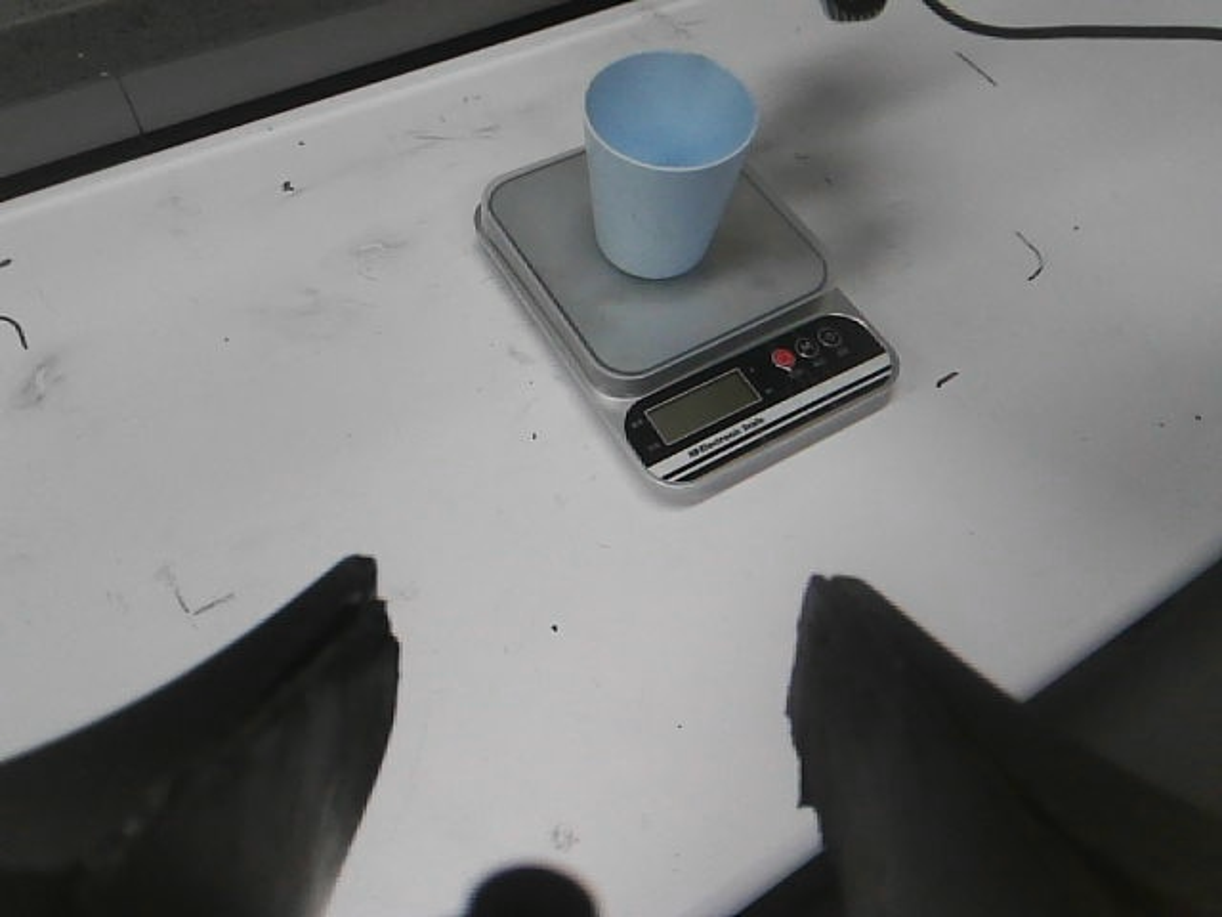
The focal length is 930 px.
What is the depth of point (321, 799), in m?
0.093
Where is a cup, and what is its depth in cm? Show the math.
Position in the image: (673, 119)
Edges: (671, 52), (671, 276)
Apparent size = 276 − 52 = 224 px
Actual size ≈ 9.9 cm
Distance = focal length × actual size ÷ apparent size = 930 × 9.9 ÷ 224 = 41.1 cm
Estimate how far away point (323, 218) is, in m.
0.520
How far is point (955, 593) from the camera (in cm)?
41.7
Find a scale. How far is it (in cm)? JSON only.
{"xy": [715, 371], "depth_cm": 45.0}
